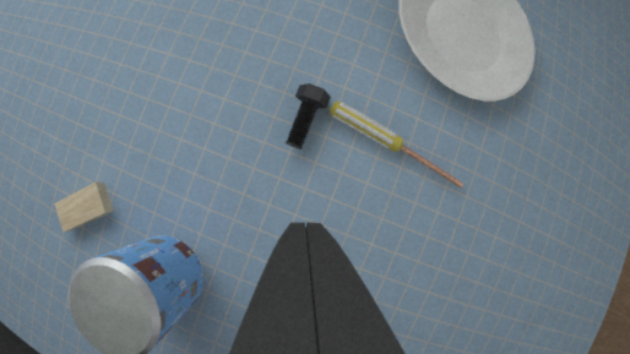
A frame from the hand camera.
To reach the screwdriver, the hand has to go right.
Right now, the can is 0.116 meters from the gripper tips.
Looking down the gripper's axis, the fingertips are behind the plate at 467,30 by 0.179 meters.
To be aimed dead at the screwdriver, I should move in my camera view up.
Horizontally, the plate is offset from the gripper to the right.
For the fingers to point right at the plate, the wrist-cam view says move up.
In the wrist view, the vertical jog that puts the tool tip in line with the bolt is 0.033 meters up.
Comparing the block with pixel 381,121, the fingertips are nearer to pixel 381,121.
